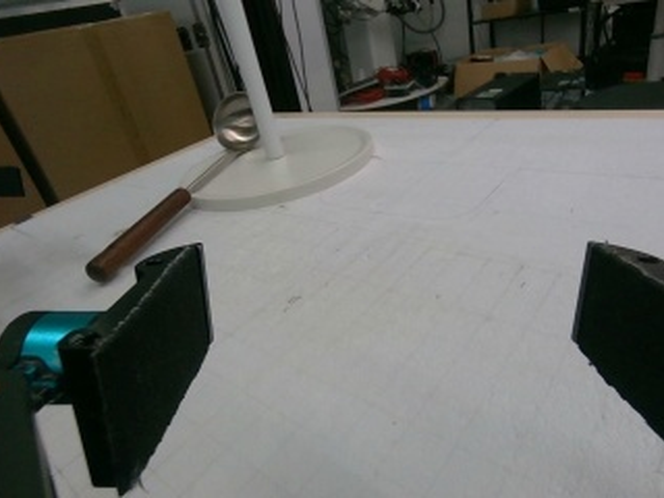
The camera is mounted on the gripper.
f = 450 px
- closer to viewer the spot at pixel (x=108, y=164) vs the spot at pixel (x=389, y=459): spot at pixel (x=389, y=459)
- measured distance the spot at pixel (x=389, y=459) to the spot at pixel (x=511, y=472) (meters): 0.04
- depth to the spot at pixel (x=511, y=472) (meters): 0.15
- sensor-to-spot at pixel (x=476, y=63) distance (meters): 2.56
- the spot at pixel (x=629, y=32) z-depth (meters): 2.44
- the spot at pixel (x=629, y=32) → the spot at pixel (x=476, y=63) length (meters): 0.84
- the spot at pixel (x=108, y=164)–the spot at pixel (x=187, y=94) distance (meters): 0.48
